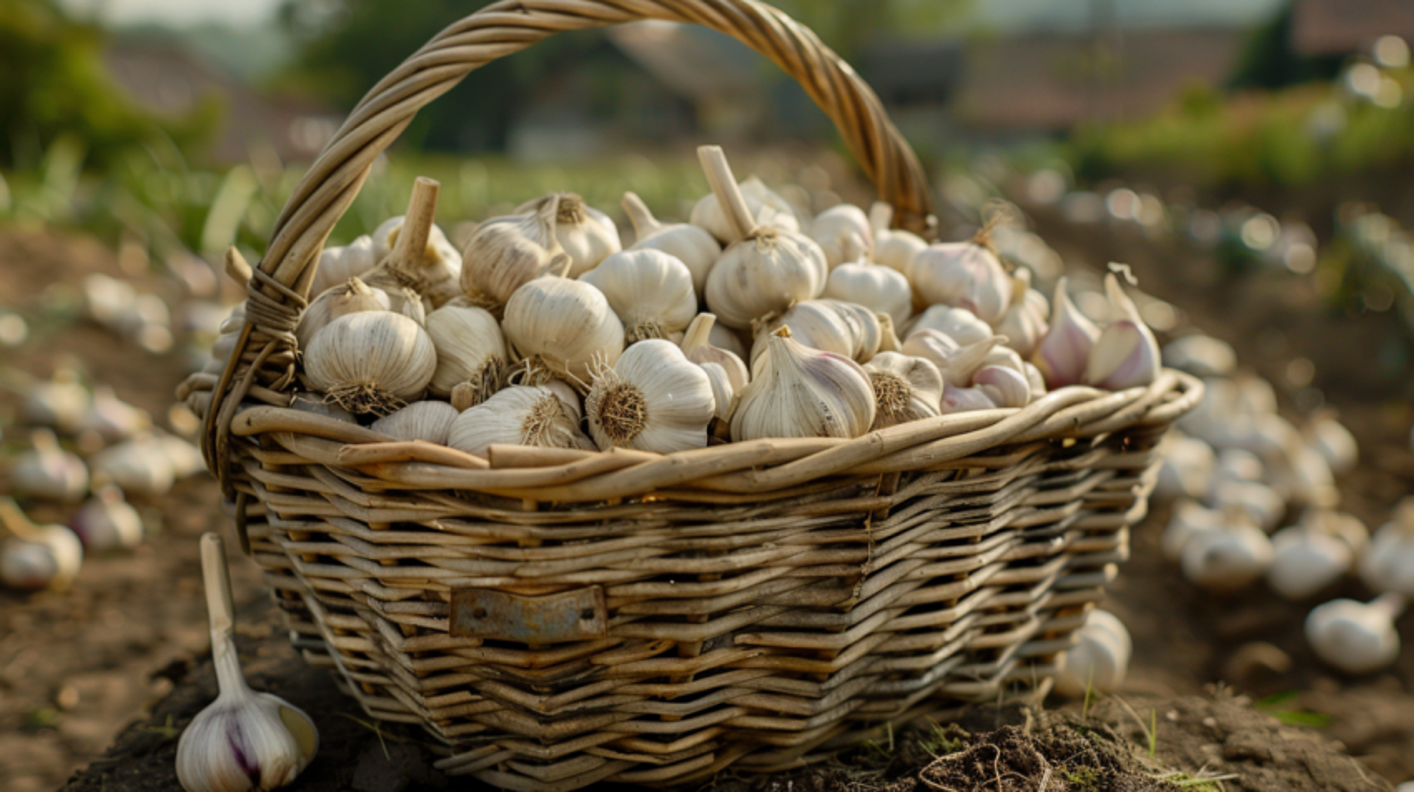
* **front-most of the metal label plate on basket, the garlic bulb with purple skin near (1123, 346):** the metal label plate on basket
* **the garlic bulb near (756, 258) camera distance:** 45.8 centimeters
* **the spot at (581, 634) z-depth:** 36.6 centimeters
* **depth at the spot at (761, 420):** 39.9 centimeters
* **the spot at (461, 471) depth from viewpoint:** 34.9 centimeters
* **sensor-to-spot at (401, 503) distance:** 36.7 centimeters
